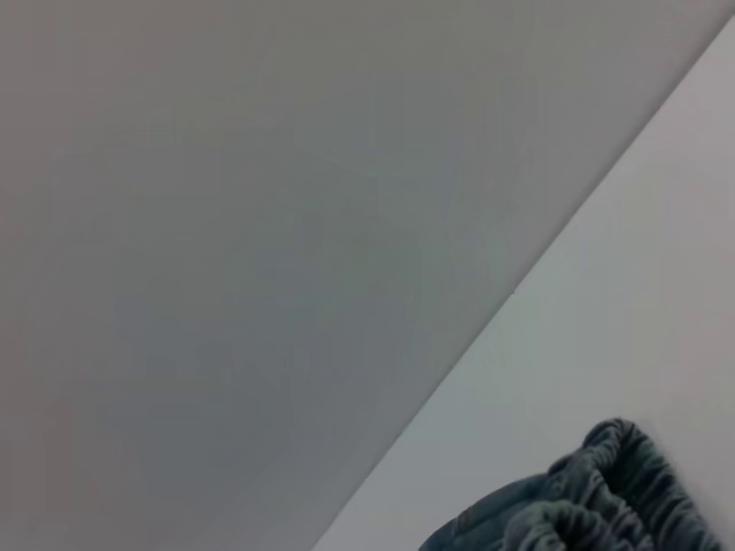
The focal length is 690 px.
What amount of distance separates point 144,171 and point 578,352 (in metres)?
0.210

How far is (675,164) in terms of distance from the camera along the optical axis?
1.006 feet

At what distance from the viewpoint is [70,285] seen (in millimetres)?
334

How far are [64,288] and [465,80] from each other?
21.5 cm

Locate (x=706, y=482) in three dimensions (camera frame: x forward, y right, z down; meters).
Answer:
(0.212, 0.100, 0.062)

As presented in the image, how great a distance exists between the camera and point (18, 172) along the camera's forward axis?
1.021ft

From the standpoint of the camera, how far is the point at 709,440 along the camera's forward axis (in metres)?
0.219

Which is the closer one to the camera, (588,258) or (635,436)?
(635,436)

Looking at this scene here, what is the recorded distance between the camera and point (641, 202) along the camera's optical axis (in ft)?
1.030

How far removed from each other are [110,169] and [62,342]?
9.1cm

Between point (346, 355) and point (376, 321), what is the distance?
0.025 meters

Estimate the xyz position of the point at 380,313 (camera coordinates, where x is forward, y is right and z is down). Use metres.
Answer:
(0.369, 0.002, 0.019)

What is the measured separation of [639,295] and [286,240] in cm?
16.6

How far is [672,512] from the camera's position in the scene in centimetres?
21.7

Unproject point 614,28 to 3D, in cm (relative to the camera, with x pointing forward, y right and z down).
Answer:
(33.8, 11.5, -12.1)

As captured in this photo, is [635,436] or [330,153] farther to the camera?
[330,153]

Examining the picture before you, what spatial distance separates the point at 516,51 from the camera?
1.088 ft

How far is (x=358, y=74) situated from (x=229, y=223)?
0.309 ft

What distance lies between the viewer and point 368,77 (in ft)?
1.063

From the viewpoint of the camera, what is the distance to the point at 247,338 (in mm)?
360
